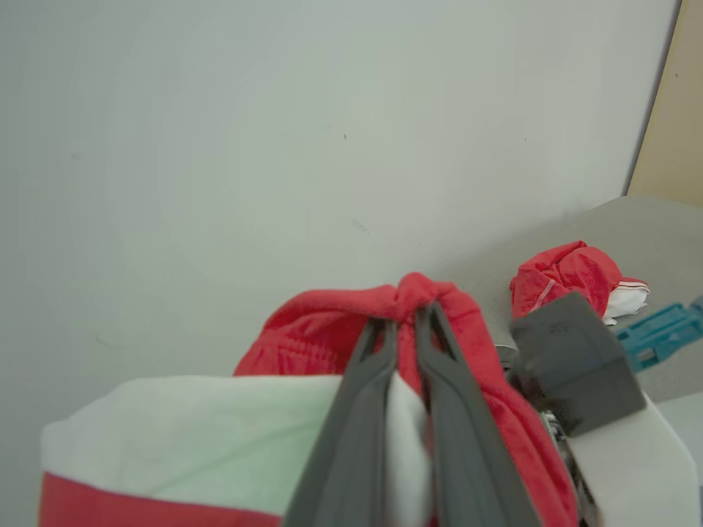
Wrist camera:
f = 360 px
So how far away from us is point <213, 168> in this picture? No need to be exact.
Somewhere near 21 in.

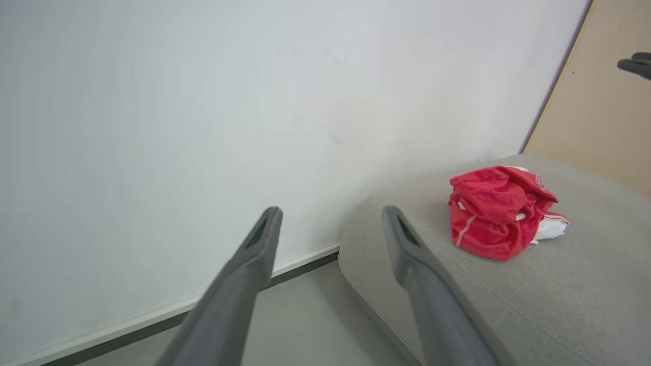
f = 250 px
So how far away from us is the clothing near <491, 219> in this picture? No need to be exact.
Somewhere near 16 in.

